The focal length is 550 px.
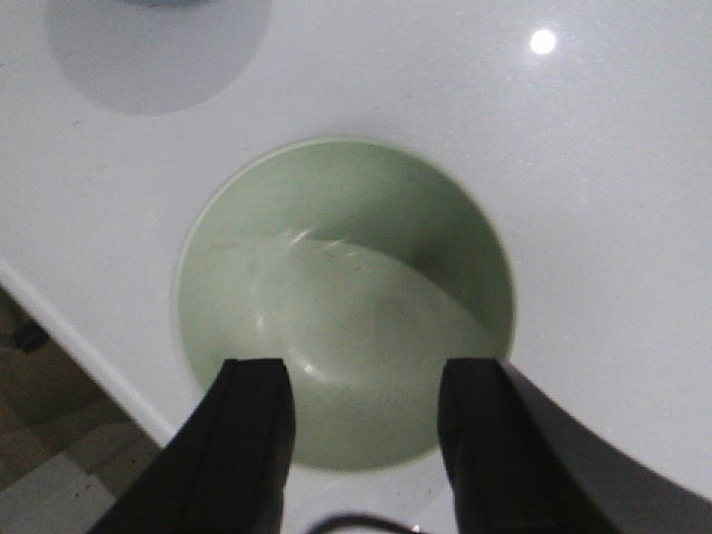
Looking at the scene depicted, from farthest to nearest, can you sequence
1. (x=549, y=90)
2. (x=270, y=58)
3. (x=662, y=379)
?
(x=270, y=58), (x=549, y=90), (x=662, y=379)

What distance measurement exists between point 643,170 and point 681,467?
13.3 cm

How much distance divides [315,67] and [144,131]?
3.90 inches

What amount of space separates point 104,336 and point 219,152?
4.43 inches

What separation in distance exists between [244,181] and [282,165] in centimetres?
1.7

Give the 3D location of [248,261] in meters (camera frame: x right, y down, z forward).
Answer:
(-0.047, 0.004, 0.245)

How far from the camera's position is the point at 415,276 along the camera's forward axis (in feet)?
0.826

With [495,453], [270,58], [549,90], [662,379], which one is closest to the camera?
[495,453]

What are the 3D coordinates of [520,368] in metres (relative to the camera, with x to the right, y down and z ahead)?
(0.077, 0.053, 0.252)

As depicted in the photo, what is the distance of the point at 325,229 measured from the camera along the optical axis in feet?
0.836

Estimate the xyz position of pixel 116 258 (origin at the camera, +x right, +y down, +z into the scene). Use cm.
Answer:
(-12.4, 0.2, 29.0)

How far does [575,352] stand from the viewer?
25.1 cm

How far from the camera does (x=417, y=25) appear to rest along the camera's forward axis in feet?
0.938

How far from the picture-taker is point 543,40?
275 millimetres

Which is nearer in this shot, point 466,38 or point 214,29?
point 466,38

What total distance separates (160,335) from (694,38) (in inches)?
11.80

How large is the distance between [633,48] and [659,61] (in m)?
0.013

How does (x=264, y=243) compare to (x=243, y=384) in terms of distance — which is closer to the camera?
(x=243, y=384)

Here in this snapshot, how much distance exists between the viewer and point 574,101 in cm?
26.9

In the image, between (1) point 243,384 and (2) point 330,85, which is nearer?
(1) point 243,384

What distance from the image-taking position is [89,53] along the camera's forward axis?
31.1 centimetres

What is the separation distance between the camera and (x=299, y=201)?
243 millimetres

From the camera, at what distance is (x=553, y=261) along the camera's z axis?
10.16 inches
